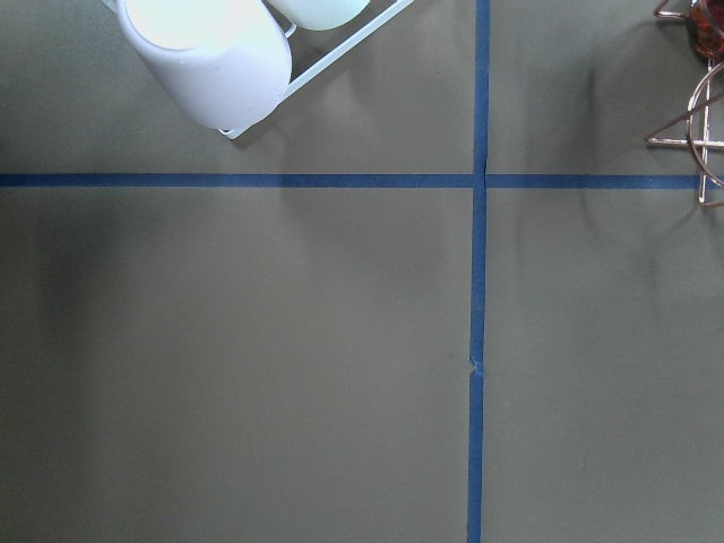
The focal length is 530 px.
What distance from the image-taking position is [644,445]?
0.374 metres

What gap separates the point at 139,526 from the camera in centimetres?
39.8

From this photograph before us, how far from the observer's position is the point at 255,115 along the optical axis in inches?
11.60

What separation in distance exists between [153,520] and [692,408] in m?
0.404

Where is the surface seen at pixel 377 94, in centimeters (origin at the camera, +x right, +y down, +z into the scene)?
(1.1, -13.1, 38.3)

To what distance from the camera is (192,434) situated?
1.296 ft

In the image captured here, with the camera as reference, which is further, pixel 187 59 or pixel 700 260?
pixel 700 260

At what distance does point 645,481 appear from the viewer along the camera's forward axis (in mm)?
375

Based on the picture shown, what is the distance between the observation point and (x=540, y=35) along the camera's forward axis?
14.78 inches

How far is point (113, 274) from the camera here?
397 mm

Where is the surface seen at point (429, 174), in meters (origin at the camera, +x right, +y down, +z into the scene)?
(0.048, -0.072, 0.382)

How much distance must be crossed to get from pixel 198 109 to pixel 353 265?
157 mm

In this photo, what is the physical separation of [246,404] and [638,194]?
0.322m

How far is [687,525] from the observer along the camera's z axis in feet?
1.224

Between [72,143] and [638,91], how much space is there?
0.417 metres

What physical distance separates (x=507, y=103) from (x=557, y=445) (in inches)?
9.77

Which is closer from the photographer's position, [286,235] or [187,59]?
[187,59]

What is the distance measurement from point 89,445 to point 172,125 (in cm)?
25.1

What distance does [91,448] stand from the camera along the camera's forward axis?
400 mm

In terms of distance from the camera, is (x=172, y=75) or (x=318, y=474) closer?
(x=172, y=75)

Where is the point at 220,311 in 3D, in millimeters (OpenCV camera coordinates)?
(-106, 28, 393)
